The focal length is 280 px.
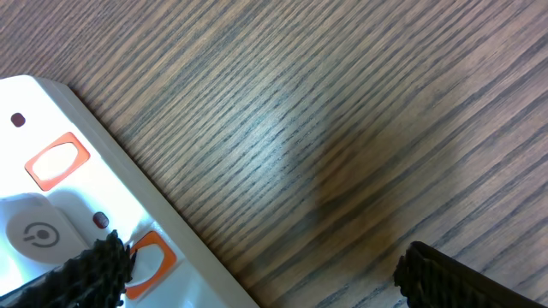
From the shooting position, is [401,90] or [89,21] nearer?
[401,90]

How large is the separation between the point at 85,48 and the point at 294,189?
125mm

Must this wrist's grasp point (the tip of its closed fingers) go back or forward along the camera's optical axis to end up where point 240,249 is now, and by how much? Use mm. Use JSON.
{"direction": "forward", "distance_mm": 29}

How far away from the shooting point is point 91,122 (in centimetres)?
12.4

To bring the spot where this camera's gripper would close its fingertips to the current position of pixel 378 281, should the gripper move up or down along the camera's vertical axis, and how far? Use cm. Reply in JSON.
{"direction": "down", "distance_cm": 1.8}

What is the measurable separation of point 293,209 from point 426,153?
2.32 inches

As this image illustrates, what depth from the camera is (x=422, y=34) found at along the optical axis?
0.111 m

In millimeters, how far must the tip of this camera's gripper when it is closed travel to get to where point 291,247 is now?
27

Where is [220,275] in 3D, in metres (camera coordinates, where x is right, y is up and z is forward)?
(-0.021, -0.051, 0.115)

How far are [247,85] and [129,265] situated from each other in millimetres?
84

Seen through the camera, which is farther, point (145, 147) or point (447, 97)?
point (145, 147)

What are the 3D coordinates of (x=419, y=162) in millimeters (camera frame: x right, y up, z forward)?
(60, -4, 111)

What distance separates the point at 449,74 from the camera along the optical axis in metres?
0.109

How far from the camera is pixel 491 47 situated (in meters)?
0.107

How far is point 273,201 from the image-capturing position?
0.122 m

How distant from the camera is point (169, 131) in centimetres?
13.2

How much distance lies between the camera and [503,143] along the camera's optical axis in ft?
0.348

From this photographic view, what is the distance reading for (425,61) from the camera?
111mm

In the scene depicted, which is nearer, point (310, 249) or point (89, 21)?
point (310, 249)

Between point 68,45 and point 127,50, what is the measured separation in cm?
3.2

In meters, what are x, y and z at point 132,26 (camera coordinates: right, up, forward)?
(-0.069, 0.062, 0.136)

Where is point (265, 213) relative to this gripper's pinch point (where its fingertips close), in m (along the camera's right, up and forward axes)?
(-0.003, 0.008, 0.028)

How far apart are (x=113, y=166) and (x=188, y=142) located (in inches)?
1.28

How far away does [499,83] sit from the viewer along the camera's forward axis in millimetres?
106

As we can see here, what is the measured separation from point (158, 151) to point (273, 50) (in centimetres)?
7.1
